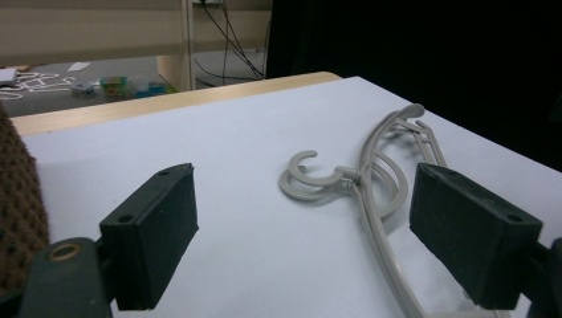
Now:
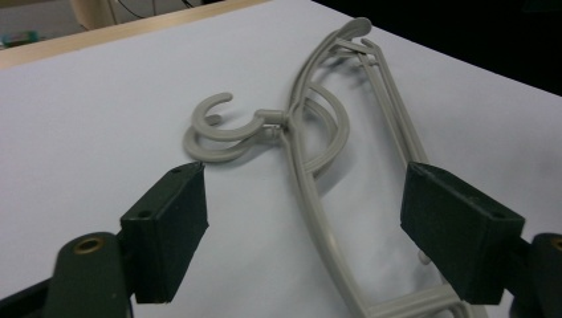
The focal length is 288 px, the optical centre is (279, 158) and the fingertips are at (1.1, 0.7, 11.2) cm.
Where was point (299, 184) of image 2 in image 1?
[370, 223]
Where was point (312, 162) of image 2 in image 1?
[379, 210]
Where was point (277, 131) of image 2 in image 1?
[351, 184]
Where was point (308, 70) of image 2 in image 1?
[374, 140]
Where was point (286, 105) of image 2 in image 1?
[357, 165]
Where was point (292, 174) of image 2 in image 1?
[363, 216]
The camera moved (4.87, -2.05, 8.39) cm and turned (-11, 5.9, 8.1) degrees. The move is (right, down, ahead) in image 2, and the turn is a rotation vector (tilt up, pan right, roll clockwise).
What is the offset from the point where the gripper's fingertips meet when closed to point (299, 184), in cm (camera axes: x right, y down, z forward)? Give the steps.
Match in image 1: (370, 223)
Lens distortion: small
With the camera's turn undone = (370, 223) rotated by (11, -5.9, -8.1) degrees = (341, 155)
Parallax in x = 341 - 299 = 42 px
Pixels from centre = 341 - 279 = 62 px
Depth = (focal length · move right - pixels from centre · move ahead) / parallax = (288 · 4.87 - 62 · 8.39) / 42 = (1402.56 - 520.18) / 42 = 882.38 / 42 = 21.0 cm
Right of the camera = (x - centre x) · depth / focal length = (299 - 279) · 21.0 / 288 = 1.5 cm
Down from the camera = (y - centre y) · depth / focal length = (184 - 158) · 21.0 / 288 = 1.9 cm
Offset = (right, down, depth) - fingertips = (1.5, 1.9, 21.0) - (1.1, 0.7, 11.2) = (0.4, 1.2, 9.8) cm
Is that point where the fingertips would close? no
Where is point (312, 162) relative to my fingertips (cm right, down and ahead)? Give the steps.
Match in image 1: (379, 210)
Lens distortion: small
With the camera's turn undone = (379, 210) rotated by (11, -5.9, -8.1) degrees = (348, 142)
Parallax in x = 348 - 312 = 36 px
Pixels from centre = 348 - 279 = 69 px
Depth = (focal length · move right - pixels from centre · move ahead) / parallax = (288 · 4.87 - 69 · 8.39) / 36 = (1402.56 - 578.91) / 36 = 823.65 / 36 = 22.9 cm
Right of the camera = (x - centre x) · depth / focal length = (312 - 279) · 22.9 / 288 = 2.6 cm
Down from the camera = (y - centre y) · depth / focal length = (162 - 158) · 22.9 / 288 = 0.3 cm
Offset = (right, down, depth) - fingertips = (2.6, 0.3, 22.9) - (1.1, 0.7, 11.2) = (1.5, -0.4, 11.7) cm
Is that point where the fingertips would close? no
